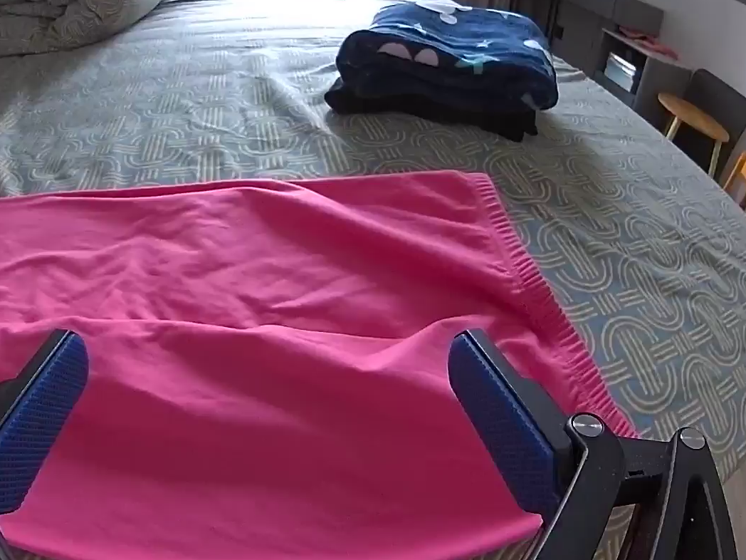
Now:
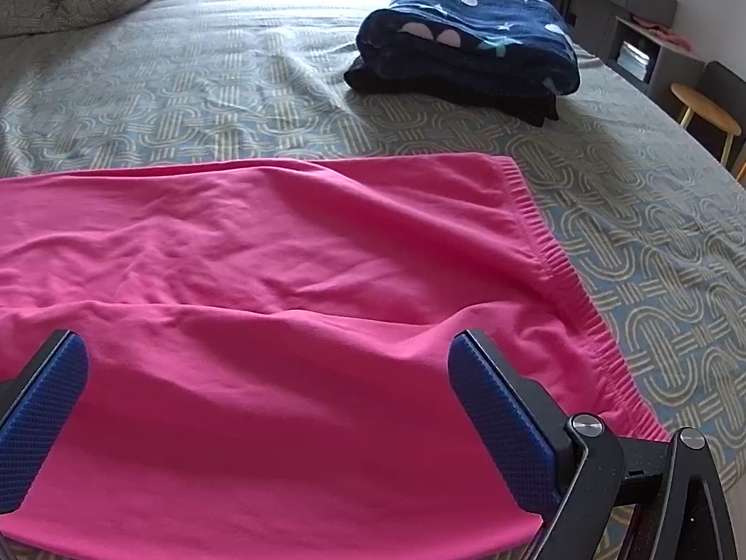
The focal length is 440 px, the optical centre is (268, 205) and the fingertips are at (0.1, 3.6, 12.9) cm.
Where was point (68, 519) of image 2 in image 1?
[56, 523]
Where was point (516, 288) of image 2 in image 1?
[488, 302]
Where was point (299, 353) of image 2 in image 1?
[274, 366]
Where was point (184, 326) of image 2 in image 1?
[163, 341]
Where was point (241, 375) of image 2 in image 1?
[218, 387]
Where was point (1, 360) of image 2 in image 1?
out of view
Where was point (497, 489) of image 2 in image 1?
[487, 492]
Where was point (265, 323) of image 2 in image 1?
[242, 338]
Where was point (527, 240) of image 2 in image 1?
[499, 254]
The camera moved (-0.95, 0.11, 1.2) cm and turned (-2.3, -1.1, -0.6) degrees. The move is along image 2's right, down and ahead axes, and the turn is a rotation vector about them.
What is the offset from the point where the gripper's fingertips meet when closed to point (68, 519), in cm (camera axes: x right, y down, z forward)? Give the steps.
In image 1: (56, 523)
Lens distortion: too large to triangulate
Estimated depth ≈ 15.7 cm
Right of the camera ≈ -9.7 cm
Down from the camera ≈ 15.2 cm
From the fingertips = (right, down, depth) − fingertips = (-9.7, 15.2, 15.7) − (0.1, 3.6, 12.9) = (-9.8, 11.6, 2.8) cm
Would the fingertips close on that exact spot? no
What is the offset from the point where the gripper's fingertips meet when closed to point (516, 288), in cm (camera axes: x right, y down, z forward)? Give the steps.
In image 1: (488, 302)
Lens distortion: too large to triangulate
Estimated depth ≈ 25.5 cm
Right of the camera ≈ 16.4 cm
Down from the camera ≈ 5.5 cm
From the fingertips = (right, down, depth) − fingertips = (16.4, 5.5, 25.5) − (0.1, 3.6, 12.9) = (16.3, 1.9, 12.6) cm
Would the fingertips close on that exact spot? no
